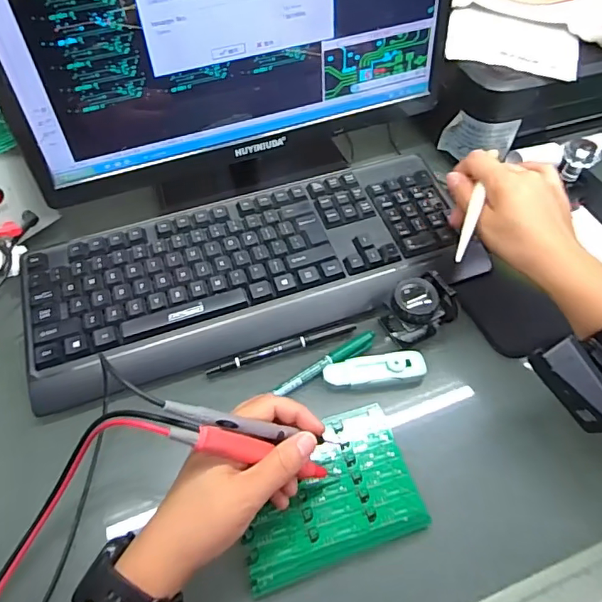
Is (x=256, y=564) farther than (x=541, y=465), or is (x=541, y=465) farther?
(x=541, y=465)

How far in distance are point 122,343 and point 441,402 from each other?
278 mm

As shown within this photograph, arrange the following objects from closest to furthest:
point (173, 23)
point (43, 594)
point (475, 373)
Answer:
point (43, 594)
point (173, 23)
point (475, 373)

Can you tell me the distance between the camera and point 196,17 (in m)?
0.400

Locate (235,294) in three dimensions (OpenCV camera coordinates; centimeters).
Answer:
(-6.2, -0.9, 46.1)

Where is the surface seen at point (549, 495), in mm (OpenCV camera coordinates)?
(185, 142, 404)

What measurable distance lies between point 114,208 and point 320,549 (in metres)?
0.421

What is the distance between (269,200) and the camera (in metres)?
0.512

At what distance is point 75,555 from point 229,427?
0.523ft

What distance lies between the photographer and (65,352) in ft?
1.397

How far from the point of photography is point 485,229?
0.413 metres

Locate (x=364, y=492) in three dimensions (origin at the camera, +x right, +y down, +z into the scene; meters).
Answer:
(0.046, 0.138, 0.392)

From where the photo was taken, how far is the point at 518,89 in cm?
51.4

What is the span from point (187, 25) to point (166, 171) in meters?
0.188

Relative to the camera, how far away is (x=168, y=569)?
1.022 ft

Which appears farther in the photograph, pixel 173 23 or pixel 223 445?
pixel 173 23

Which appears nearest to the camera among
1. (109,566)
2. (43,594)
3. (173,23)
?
(109,566)

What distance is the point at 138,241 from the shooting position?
48.0cm

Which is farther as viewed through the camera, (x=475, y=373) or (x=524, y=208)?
(x=475, y=373)

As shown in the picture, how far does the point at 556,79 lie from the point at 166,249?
0.442m

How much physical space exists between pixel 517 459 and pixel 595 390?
0.084 metres

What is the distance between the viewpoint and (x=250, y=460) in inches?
13.46

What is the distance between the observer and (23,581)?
35.5cm
